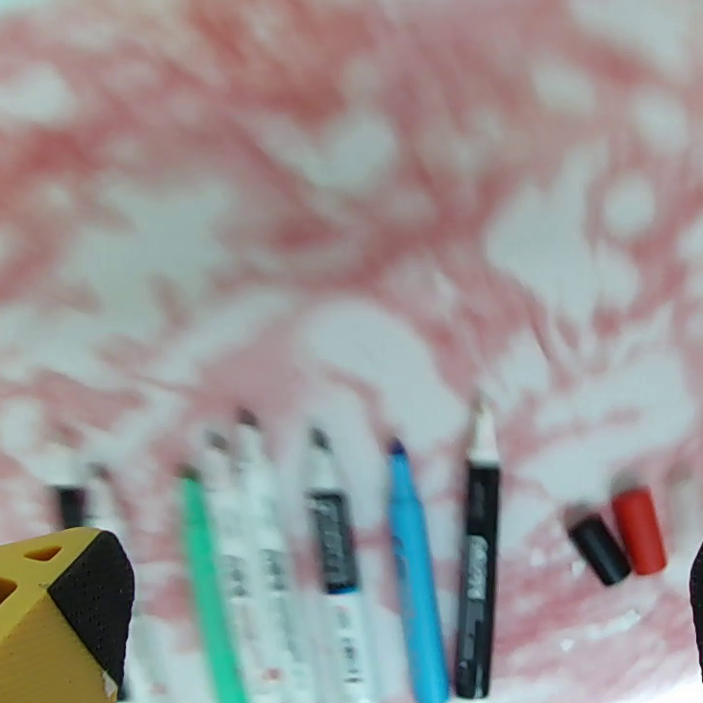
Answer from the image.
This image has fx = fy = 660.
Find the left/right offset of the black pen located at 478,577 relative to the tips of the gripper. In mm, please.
38 millimetres to the right
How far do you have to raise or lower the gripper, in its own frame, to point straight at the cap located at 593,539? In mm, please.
132 millimetres down
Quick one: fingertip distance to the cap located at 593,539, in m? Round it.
0.19 metres
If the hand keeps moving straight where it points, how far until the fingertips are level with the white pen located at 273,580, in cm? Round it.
9 centimetres
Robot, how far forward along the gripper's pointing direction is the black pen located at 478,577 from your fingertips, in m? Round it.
0.09 metres
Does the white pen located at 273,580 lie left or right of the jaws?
left
